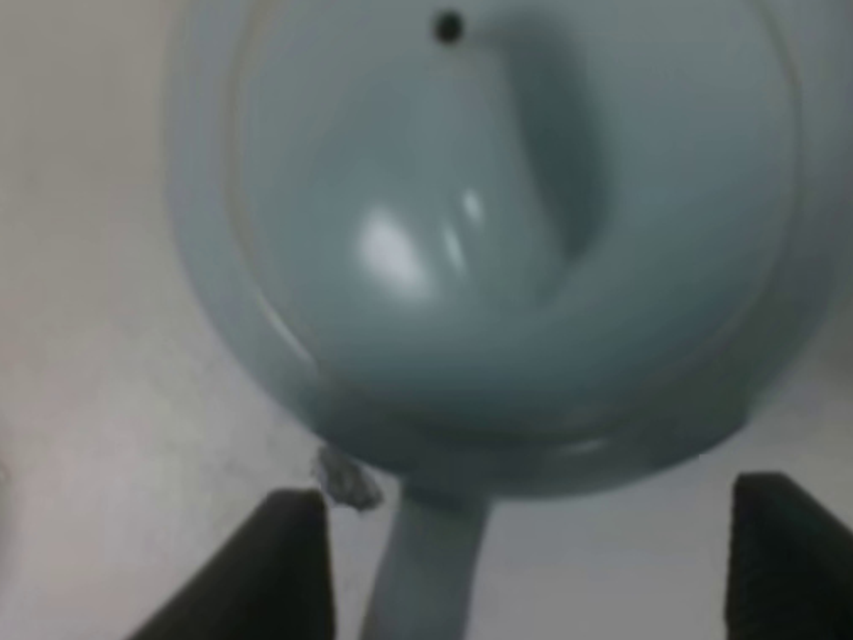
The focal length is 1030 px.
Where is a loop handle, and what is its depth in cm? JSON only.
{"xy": [428, 588], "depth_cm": 17.3}
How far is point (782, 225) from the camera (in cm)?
15.7
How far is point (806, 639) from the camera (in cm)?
10.2
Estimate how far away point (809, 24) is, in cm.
15.2
